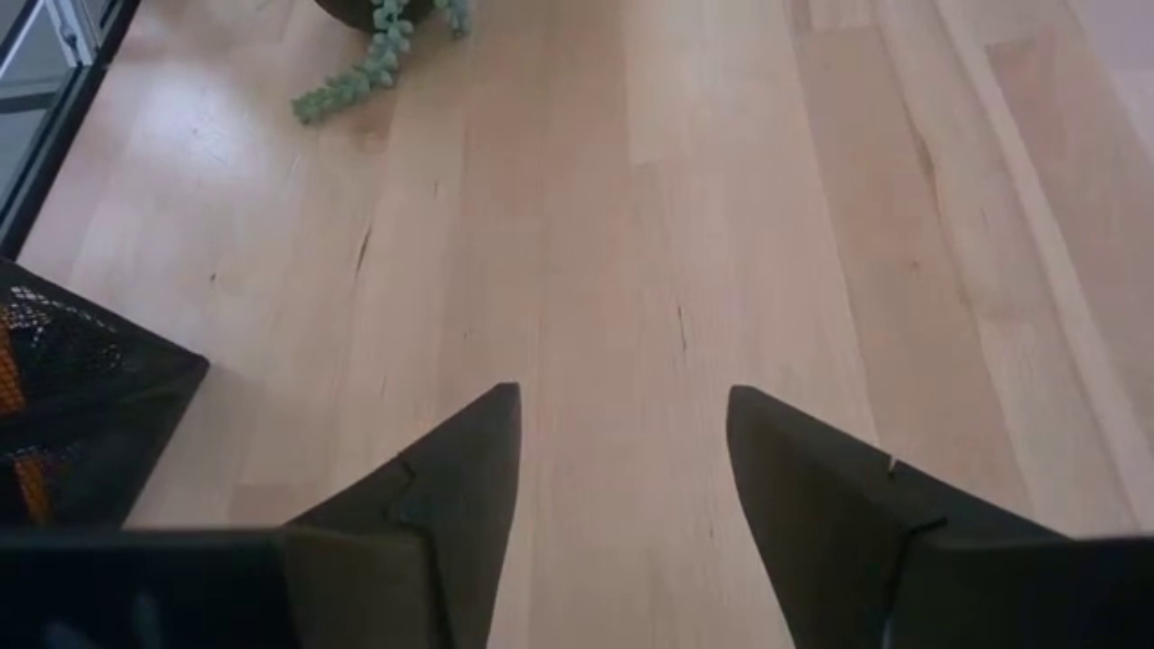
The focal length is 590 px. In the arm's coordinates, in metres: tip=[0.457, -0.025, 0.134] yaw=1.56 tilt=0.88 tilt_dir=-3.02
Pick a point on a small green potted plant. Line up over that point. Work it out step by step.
Small green potted plant: pixel (383, 65)
Spot straight below the gripper: (663, 540)
Offset right in the image ≈ -0.150 m
Offset up in the image ≈ 0.274 m
Image right, in the arm's axes = (cos(yaw), sin(yaw)) = (cos(1.56), sin(1.56)) = (0.011, 1.000)
Image up, in the arm's axes = (-sin(yaw), cos(yaw)) = (-1.000, 0.011)
Move = offset right × image right + offset up × image up = -0.150 × (0.011, 1.000) + 0.274 × (-1.000, 0.011) = (-0.276, -0.147) m
New position = tip + move = (0.457, -0.025) + (-0.276, -0.147) = (0.181, -0.172) m
Distance to move = √((-0.276)² + (-0.147)²) = 0.313 m
Lined up already (within 0.02 m)? 0.313 ≥ 0.02, so no
